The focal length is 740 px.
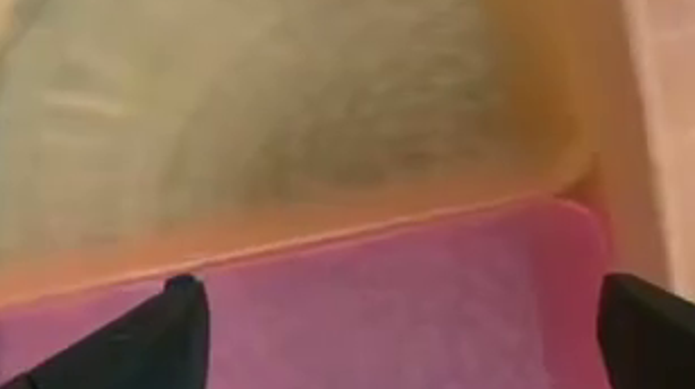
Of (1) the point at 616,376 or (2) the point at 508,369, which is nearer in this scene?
(1) the point at 616,376

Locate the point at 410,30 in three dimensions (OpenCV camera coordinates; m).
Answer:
(0.026, -0.067, 0.302)

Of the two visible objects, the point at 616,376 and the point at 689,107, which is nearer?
the point at 616,376

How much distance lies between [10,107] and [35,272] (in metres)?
0.067

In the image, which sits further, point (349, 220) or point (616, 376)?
point (349, 220)

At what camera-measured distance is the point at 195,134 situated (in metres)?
0.301

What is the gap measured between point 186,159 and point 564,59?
0.527 ft

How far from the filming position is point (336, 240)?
305mm

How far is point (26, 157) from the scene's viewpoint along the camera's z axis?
299mm

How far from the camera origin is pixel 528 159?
1.007ft

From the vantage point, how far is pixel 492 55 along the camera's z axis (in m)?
0.304

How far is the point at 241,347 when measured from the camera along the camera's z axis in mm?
307

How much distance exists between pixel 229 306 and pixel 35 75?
12.1 cm

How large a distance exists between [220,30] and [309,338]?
0.131 metres

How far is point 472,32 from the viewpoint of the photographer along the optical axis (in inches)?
11.93

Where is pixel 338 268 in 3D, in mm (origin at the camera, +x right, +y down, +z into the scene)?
(-4, 30, 306)

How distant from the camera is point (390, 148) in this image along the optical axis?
30.6 cm

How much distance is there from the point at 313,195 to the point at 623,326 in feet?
0.702

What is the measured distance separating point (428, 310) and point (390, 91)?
0.304ft

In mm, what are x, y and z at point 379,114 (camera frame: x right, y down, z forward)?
(13, -33, 304)

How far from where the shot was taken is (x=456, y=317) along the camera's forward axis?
31.1cm
